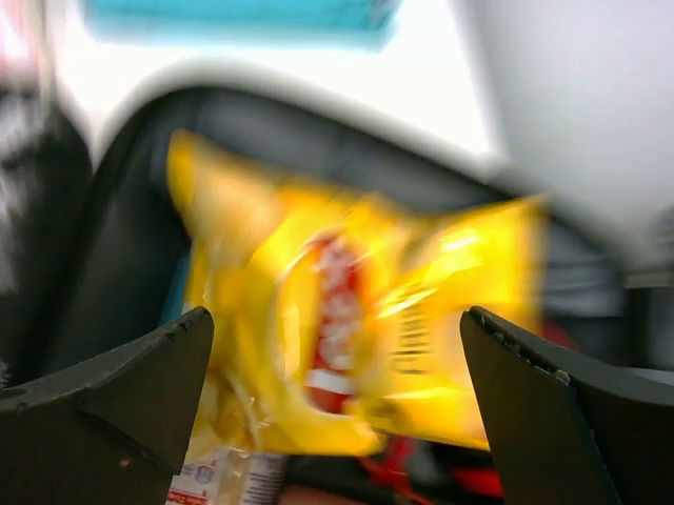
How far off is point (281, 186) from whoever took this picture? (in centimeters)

21.8 centimeters

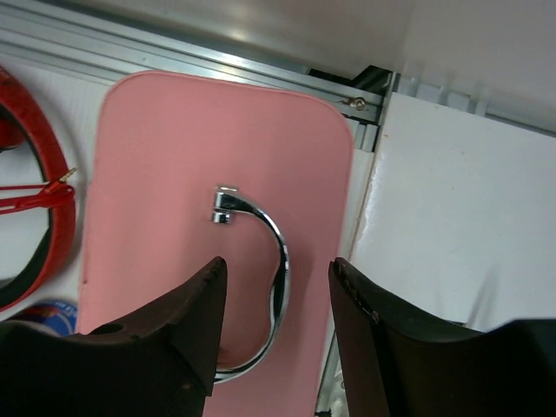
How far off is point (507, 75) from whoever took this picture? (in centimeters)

26.0 centimeters

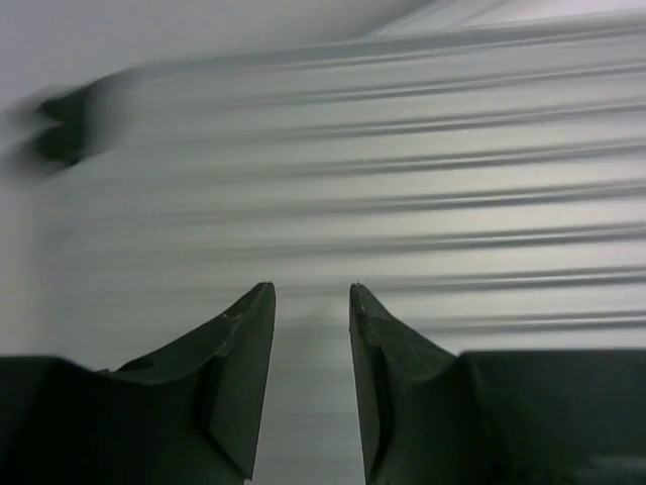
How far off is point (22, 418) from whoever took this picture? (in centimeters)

3.1 centimeters

